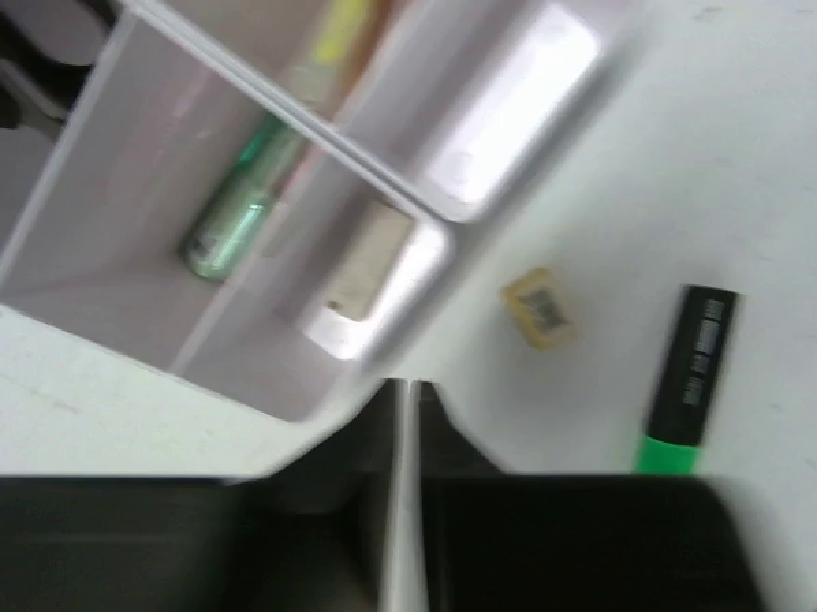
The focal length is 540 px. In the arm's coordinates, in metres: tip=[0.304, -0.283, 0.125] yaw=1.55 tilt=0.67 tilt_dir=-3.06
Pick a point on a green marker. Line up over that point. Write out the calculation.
Green marker: pixel (234, 220)
Spot straight below the gripper: (436, 316)
Offset right in the image ≈ -0.087 m
Offset up in the image ≈ 0.045 m
Image right, in the arm's axes = (cos(yaw), sin(yaw)) = (cos(1.55), sin(1.55)) = (0.021, 1.000)
Image up, in the arm's axes = (-sin(yaw), cos(yaw)) = (-1.000, 0.021)
Move = offset right × image right + offset up × image up = -0.087 × (0.021, 1.000) + 0.045 × (-1.000, 0.021) = (-0.047, -0.086) m
Goal = tip + move = (0.304, -0.283) + (-0.047, -0.086) = (0.257, -0.369) m
Distance to move = √((-0.047)² + (-0.086)²) = 0.098 m
Lined up to begin with (within 0.02 m)? 0.098 ≥ 0.02, so no
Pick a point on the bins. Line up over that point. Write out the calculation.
Bins: pixel (125, 164)
Spot straight below the gripper: (436, 316)
Offset right in the image ≈ -0.091 m
Offset up in the image ≈ 0.064 m
Image right, in the arm's axes = (cos(yaw), sin(yaw)) = (cos(1.55), sin(1.55)) = (0.021, 1.000)
Image up, in the arm's axes = (-sin(yaw), cos(yaw)) = (-1.000, 0.021)
Move = offset right × image right + offset up × image up = -0.091 × (0.021, 1.000) + 0.064 × (-1.000, 0.021) = (-0.066, -0.090) m
Goal = tip + move = (0.304, -0.283) + (-0.066, -0.090) = (0.238, -0.373) m
Distance to move = √((-0.066)² + (-0.090)²) = 0.112 m
Lined up to begin with (within 0.02 m)? 0.112 ≥ 0.02, so no
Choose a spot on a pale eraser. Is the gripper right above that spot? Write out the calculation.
Pale eraser: pixel (366, 264)
Spot straight below the gripper: (436, 316)
Offset right in the image ≈ -0.032 m
Offset up in the image ≈ 0.025 m
Image right, in the arm's axes = (cos(yaw), sin(yaw)) = (cos(1.55), sin(1.55)) = (0.021, 1.000)
Image up, in the arm's axes = (-sin(yaw), cos(yaw)) = (-1.000, 0.021)
Move = offset right × image right + offset up × image up = -0.032 × (0.021, 1.000) + 0.025 × (-1.000, 0.021) = (-0.026, -0.031) m
Goal = tip + move = (0.304, -0.283) + (-0.026, -0.031) = (0.278, -0.314) m
Distance to move = √((-0.026)² + (-0.031)²) = 0.040 m
Lined up (within 0.02 m)? 0.040 ≥ 0.02, so no
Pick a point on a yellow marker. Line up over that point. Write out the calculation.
Yellow marker: pixel (335, 41)
Spot straight below the gripper: (436, 316)
Offset right in the image ≈ -0.022 m
Offset up in the image ≈ 0.096 m
Image right, in the arm's axes = (cos(yaw), sin(yaw)) = (cos(1.55), sin(1.55)) = (0.021, 1.000)
Image up, in the arm's axes = (-sin(yaw), cos(yaw)) = (-1.000, 0.021)
Move = offset right × image right + offset up × image up = -0.022 × (0.021, 1.000) + 0.096 × (-1.000, 0.021) = (-0.096, -0.020) m
Goal = tip + move = (0.304, -0.283) + (-0.096, -0.020) = (0.208, -0.303) m
Distance to move = √((-0.096)² + (-0.020)²) = 0.098 m
Lined up to begin with (within 0.02 m)? 0.098 ≥ 0.02, so no
